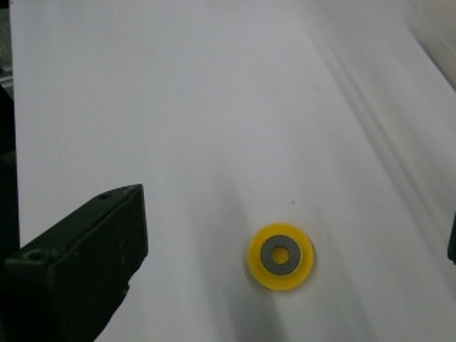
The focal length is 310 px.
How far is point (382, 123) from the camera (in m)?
0.17
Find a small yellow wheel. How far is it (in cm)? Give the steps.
Pixel: (280, 250)
Edges: (280, 223), (280, 289)
Apparent span = 289 − 223 = 66 px
Real span ≈ 3.0 cm
Distance = focal length × real span ÷ apparent span = 310 × 3.0 ÷ 66 = 14.1 cm
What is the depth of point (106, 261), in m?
0.07
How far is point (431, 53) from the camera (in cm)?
19.3
